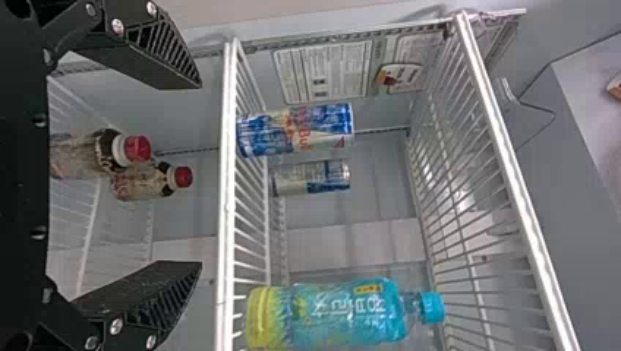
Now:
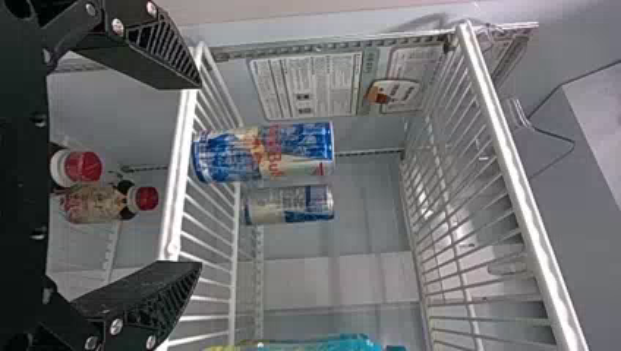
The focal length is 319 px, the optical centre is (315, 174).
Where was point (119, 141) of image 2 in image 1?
[154, 127]
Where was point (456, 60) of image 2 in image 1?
[454, 45]
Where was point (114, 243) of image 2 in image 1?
[152, 219]
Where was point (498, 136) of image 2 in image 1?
[487, 109]
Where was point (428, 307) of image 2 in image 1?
[433, 265]
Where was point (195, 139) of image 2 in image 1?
[238, 120]
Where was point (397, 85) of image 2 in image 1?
[403, 68]
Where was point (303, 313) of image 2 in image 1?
[324, 274]
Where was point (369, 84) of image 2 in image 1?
[378, 68]
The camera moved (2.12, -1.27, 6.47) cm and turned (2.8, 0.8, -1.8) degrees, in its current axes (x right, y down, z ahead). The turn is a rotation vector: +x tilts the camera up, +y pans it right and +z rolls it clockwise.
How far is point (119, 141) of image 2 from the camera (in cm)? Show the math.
Match in image 1: (154, 127)
Lens distortion: small
Corrected for the turn = (154, 127) rotated by (-2.8, -0.8, 1.8) degrees = (151, 137)
Parallax in x = 151 - 119 = 32 px
Pixels from centre = 151 - 315 = -164 px
Depth = (focal length * move right - pixels from centre * move ahead) / parallax = (319 * 2.12 - (-164) * 6.47) / 32 = (676.28 - (-1061.08)) / 32 = 1737.36 / 32 = 54.3 cm
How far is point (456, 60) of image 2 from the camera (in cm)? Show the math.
Match in image 1: (454, 45)
Lens distortion: small
Corrected for the turn = (454, 45) rotated by (-2.8, -0.8, 1.8) degrees = (450, 68)
Parallax in y = 68 - 60 = 8 px, too small to triangulate
Estimated depth: about 35.1 cm
